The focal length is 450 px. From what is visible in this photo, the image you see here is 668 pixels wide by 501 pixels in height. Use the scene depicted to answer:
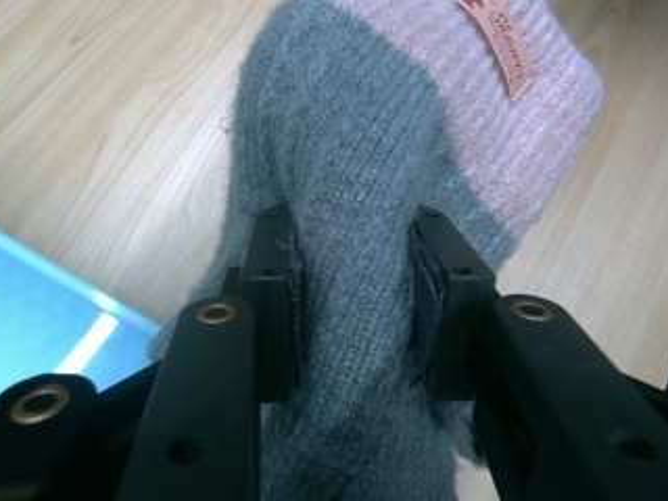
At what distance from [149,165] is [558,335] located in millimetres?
257

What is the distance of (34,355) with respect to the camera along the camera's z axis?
0.237m

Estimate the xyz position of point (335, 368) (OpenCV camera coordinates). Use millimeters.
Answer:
(0, 23, 87)

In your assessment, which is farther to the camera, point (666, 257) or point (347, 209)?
point (666, 257)

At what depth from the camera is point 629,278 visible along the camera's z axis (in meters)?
0.270

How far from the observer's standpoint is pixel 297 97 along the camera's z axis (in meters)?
0.101

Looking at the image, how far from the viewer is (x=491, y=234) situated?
0.421ft

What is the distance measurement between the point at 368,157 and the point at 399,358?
0.135 ft

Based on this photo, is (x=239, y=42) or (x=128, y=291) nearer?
(x=128, y=291)

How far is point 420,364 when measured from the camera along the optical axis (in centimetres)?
8.9

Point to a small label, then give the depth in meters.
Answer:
[504,49], 0.118 meters

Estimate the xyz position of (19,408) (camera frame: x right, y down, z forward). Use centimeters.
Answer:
(-4.1, 2.0, 5.7)

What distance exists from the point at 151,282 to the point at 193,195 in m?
0.057

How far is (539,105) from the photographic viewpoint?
0.413ft

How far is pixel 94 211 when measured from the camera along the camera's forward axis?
0.260m

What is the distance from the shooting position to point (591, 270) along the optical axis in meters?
0.270

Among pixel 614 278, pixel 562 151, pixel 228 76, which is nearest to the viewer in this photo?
pixel 562 151

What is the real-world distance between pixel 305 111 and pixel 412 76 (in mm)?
25
